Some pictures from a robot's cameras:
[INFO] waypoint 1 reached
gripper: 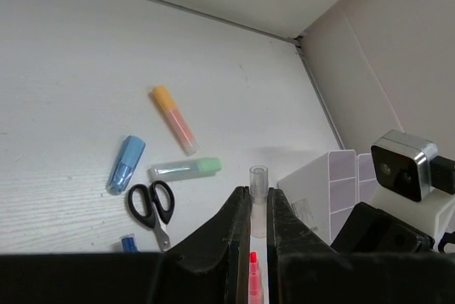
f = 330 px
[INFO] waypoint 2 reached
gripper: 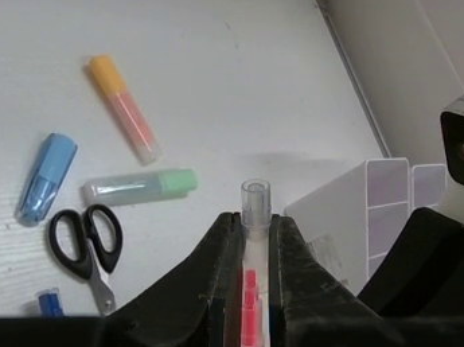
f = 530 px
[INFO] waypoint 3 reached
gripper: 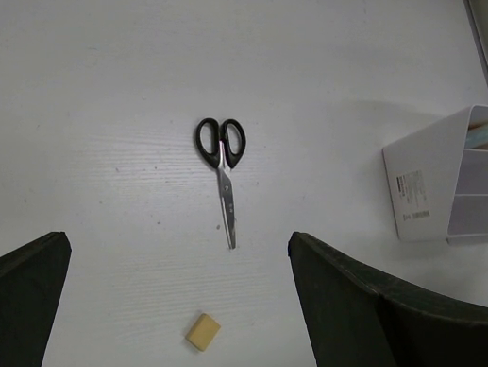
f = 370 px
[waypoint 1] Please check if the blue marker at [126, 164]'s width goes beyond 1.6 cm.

yes

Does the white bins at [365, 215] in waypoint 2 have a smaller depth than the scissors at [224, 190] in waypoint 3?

no

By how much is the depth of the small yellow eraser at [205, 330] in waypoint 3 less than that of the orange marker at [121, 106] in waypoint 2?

13.6 cm

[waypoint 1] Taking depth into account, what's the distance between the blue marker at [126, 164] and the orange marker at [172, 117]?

11.7 cm

